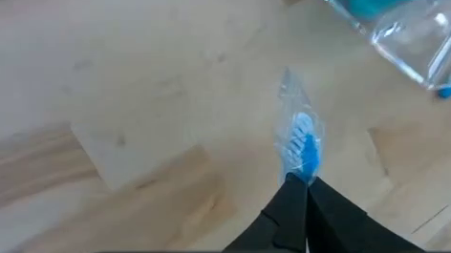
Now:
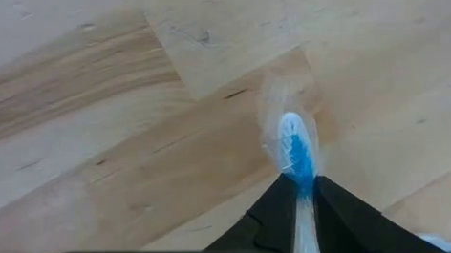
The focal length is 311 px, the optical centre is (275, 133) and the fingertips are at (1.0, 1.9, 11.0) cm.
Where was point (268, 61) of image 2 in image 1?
[173, 156]
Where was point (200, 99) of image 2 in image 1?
[116, 190]
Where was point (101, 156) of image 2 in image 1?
[21, 246]
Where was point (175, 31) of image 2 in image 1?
[95, 136]
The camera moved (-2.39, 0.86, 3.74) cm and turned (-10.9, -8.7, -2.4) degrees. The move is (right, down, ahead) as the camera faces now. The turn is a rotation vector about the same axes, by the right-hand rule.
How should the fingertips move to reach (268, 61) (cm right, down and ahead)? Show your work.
In image 1: (173, 156)
Lens distortion: small
With the camera's turn undone = (173, 156) rotated by (10.9, 8.7, 2.4) degrees = (223, 94)
Disparity in x = 223 - 268 = -45 px
Pixels from centre = 223 - 275 = -52 px
Depth = (focal length * move right - pixels from centre * move ahead) / disparity = (311 * (-2.39) - (-52) * 3.74) / (-45) = (-743.29 - (-194.48)) / (-45) = -548.81 / (-45) = 12.2 cm
Right of the camera = (x - centre x) * depth / focal length = (268 - 275) * 12.2 / 311 = -0.3 cm
Down from the camera = (y - centre y) * depth / focal length = (61 - 133) * 12.2 / 311 = -2.8 cm
From the fingertips = (right, down, depth) - fingertips = (-0.3, -2.8, 12.2) - (1.0, 1.9, 11.0) = (-1.3, -4.7, 1.2) cm
Is that point where the fingertips would close? no
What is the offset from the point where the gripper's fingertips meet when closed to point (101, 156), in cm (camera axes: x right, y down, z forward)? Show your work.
In image 1: (21, 246)
Lens distortion: small, but the parallax is too slight for a reliable depth
Depth ≈ 12.2 cm
Right of the camera = (x - centre x) * depth / focal length = (101 - 275) * 12.2 / 311 = -6.8 cm
Down from the camera = (y - centre y) * depth / focal length = (156 - 133) * 12.2 / 311 = 0.9 cm
From the fingertips = (right, down, depth) - fingertips = (-6.8, 0.9, 12.2) - (1.0, 1.9, 11.0) = (-7.8, -1.0, 1.2) cm
Is that point where the fingertips would close? no
